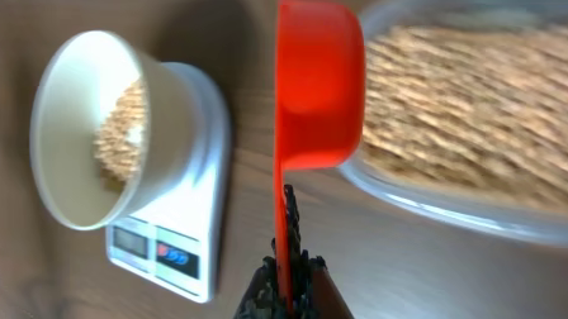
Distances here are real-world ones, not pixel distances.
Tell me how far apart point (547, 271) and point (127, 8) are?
0.482m

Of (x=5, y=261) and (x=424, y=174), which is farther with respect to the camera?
(x=5, y=261)

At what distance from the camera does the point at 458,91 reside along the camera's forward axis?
231 mm

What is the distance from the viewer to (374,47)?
0.245 meters

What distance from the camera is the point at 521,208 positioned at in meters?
0.207

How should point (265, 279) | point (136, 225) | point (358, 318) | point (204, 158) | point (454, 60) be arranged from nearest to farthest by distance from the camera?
point (265, 279), point (454, 60), point (358, 318), point (204, 158), point (136, 225)

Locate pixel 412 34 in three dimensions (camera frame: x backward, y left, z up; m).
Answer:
(-0.239, -0.075, 0.073)

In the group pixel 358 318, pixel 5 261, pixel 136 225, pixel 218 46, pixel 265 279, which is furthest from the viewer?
pixel 5 261

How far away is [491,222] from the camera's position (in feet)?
0.670

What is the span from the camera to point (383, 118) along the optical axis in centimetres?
24.7

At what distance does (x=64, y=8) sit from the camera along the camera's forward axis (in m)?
0.558

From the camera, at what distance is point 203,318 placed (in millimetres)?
400

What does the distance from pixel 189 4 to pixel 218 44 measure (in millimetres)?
65

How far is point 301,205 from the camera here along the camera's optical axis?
34.2 centimetres

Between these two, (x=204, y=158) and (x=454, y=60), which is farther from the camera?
(x=204, y=158)

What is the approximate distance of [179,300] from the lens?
0.418m

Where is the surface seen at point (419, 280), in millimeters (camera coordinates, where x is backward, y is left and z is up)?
(-289, -94, -84)

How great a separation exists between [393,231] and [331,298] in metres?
0.236

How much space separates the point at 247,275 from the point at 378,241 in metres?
0.128

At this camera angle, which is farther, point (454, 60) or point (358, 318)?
point (358, 318)

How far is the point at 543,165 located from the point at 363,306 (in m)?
0.164

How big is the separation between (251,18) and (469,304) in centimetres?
29.0

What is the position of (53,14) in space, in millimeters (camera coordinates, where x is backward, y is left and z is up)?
(-573, 328, 207)
